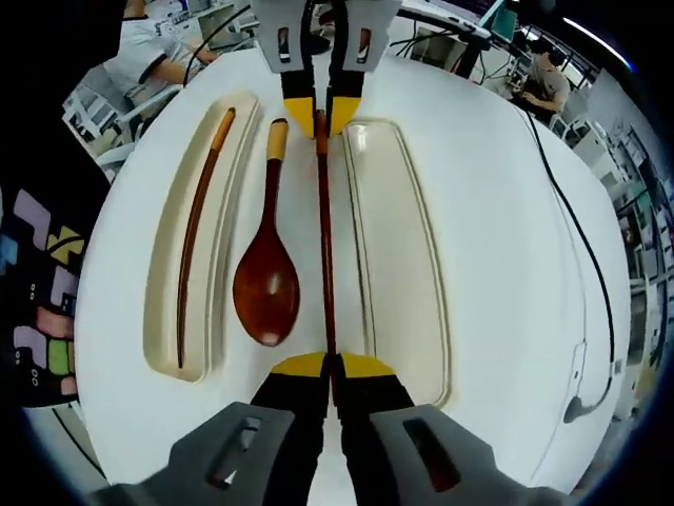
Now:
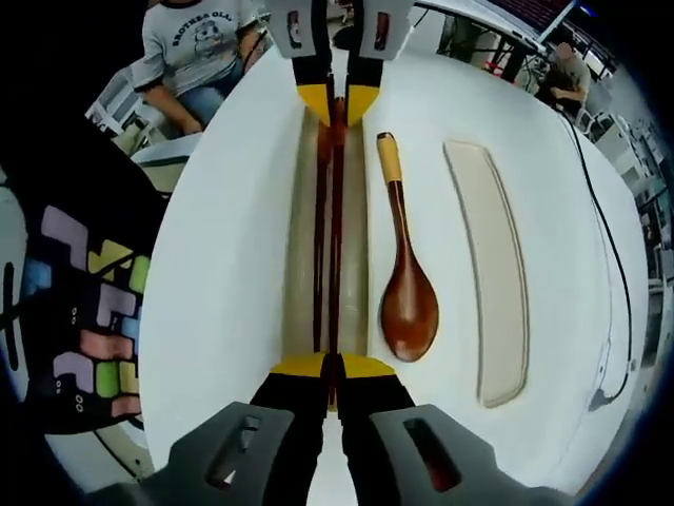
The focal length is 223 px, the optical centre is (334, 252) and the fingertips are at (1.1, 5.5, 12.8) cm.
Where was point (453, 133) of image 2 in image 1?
[361, 112]
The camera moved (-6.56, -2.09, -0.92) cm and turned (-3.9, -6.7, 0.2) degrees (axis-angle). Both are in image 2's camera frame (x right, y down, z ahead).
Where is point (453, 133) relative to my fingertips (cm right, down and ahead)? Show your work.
In image 1: (361, 112)
Lens distortion: too large to triangulate
Estimated depth ≈ 17.7 cm
Right of the camera ≈ 11.9 cm
Down from the camera ≈ -12.0 cm
Offset = (right, down, depth) - fingertips = (11.9, -12.0, 17.7) - (1.1, 5.5, 12.8) = (10.8, -17.5, 4.9) cm
Is that point where the fingertips would close? no
